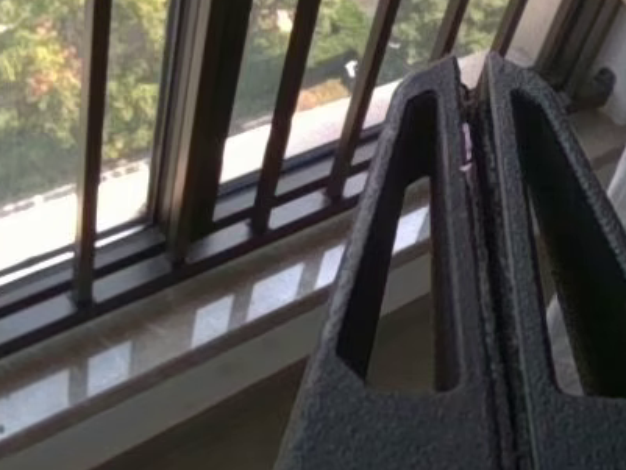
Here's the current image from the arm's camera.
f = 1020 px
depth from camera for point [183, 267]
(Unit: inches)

55.4

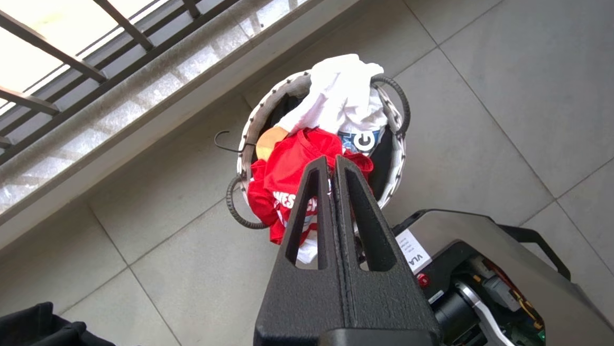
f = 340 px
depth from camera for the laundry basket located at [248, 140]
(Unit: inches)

30.6

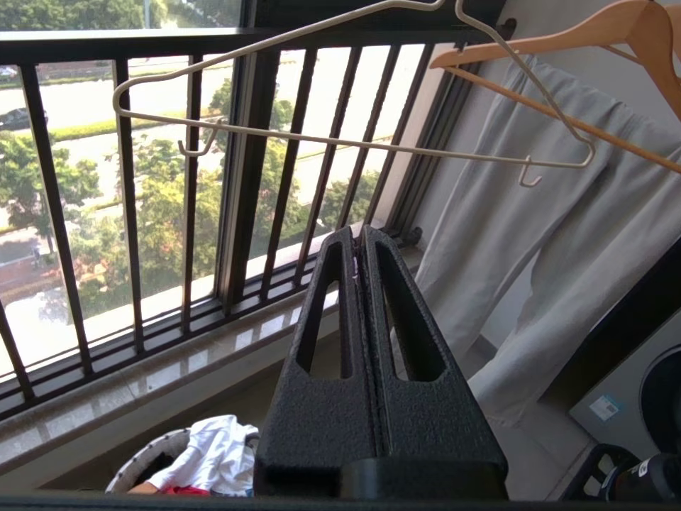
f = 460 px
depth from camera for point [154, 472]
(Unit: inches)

39.6

